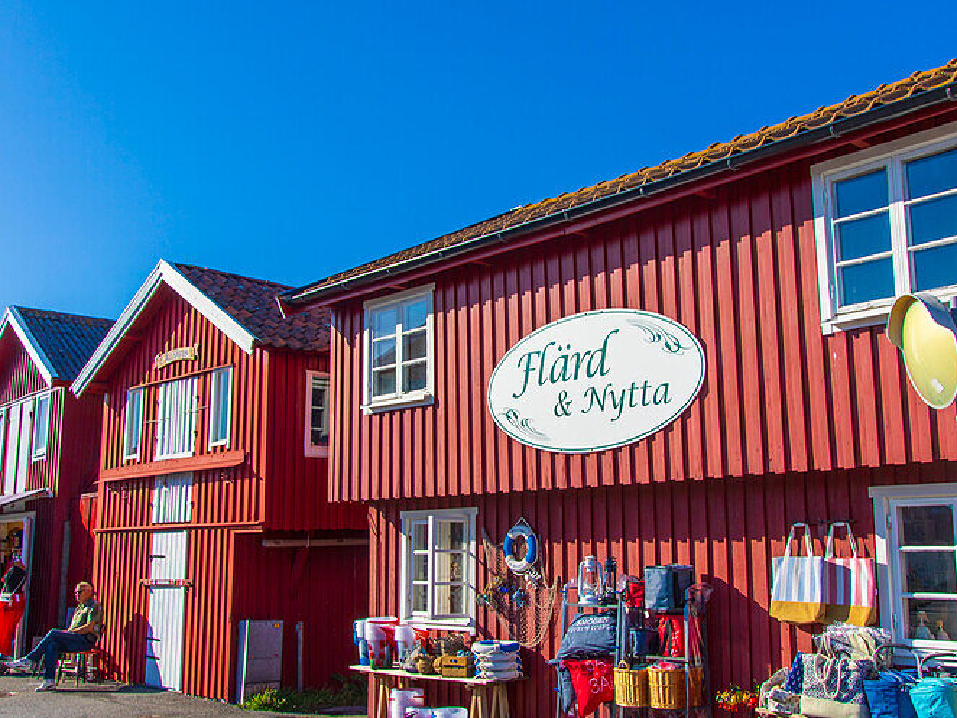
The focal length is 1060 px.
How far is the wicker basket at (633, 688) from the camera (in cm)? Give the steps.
Opposite edges: (621, 663), (621, 707)
True span ~ 36.8 cm
Span in the image = 707 - 663 = 44 px
Depth = focal length * true span / span in the image = 1060 * 36.8 / 44 = 886.5 cm
